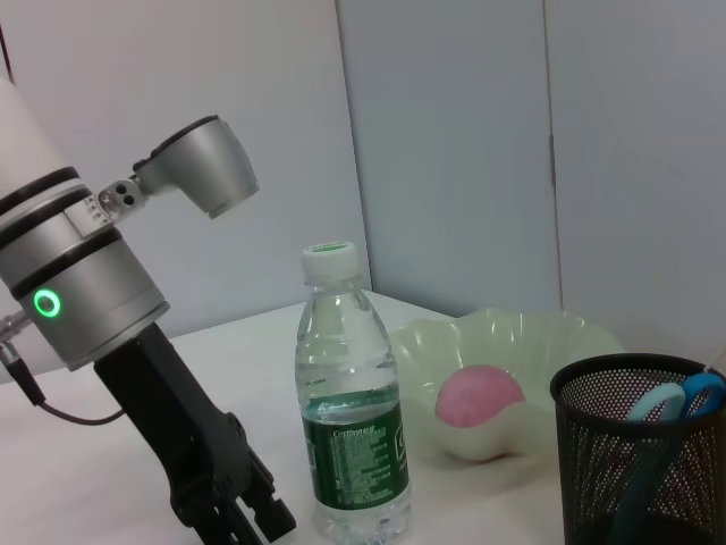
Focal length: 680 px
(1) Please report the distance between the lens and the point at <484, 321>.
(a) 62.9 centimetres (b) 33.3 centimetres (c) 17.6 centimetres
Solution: a
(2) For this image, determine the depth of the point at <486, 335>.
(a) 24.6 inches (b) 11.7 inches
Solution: a
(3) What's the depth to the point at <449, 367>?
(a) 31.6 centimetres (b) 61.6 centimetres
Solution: b
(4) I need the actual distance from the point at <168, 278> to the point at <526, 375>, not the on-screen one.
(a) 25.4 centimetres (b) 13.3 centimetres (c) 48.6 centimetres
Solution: c
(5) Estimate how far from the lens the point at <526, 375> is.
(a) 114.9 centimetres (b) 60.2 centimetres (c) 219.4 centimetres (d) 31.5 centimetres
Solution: b
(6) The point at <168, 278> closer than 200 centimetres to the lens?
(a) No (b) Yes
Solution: b
